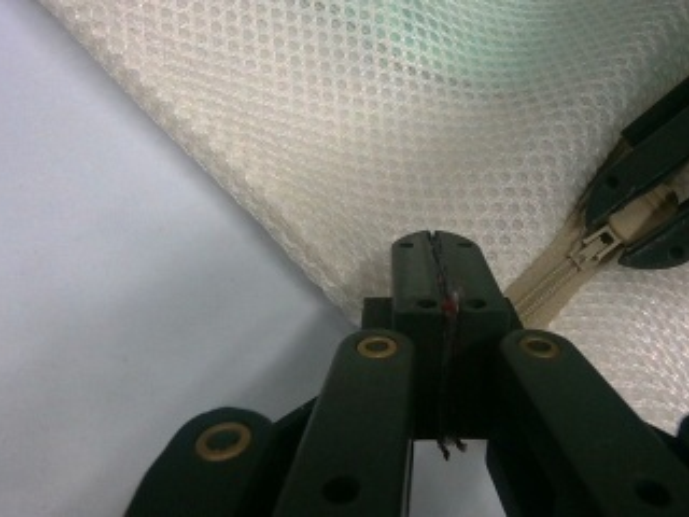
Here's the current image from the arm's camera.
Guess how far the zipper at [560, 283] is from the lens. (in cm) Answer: 11.3 cm.
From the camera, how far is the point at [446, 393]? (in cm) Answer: 7.5 cm.
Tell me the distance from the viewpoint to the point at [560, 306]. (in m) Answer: 0.111 m.
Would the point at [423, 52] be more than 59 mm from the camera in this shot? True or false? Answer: True.
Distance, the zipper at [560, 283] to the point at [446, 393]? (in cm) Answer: 5.6 cm.
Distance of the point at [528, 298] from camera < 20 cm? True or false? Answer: True.
